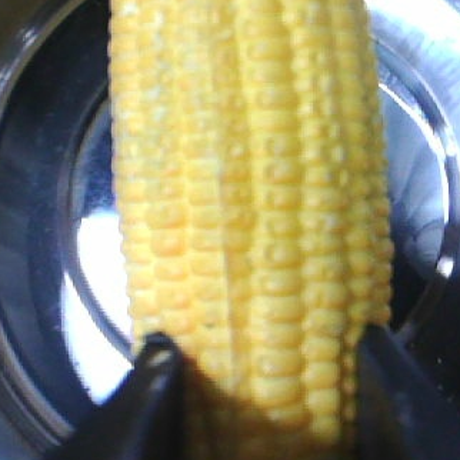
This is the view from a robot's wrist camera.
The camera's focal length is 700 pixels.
**To aim straight at the corn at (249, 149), how far up or down in the tool frame should the gripper travel (cm)? Positive means up.**
+4.3

**What distance separates the corn from the camera (cm)?**
9.6

**How far must I translate sideways so my jaws align with the corn (cm)? Count right as positive.**
-0.2

